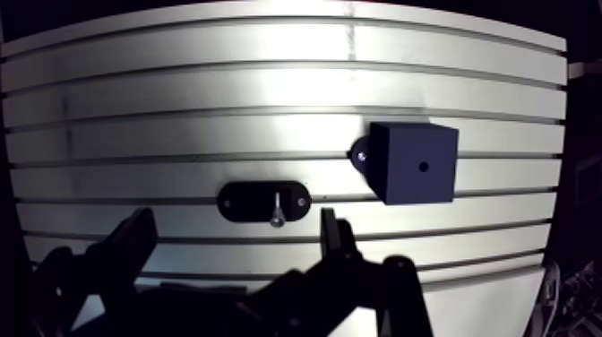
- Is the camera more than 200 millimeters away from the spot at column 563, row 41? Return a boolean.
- True
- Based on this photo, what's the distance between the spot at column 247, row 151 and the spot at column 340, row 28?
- 169 millimeters.
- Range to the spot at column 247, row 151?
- 372 millimeters.
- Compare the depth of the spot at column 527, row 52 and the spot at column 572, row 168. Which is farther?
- The spot at column 572, row 168.
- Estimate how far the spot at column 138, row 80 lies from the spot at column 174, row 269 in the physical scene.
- 233 millimeters.
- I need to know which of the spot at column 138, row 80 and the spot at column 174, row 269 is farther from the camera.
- The spot at column 174, row 269.
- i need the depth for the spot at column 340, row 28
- 346 millimeters.
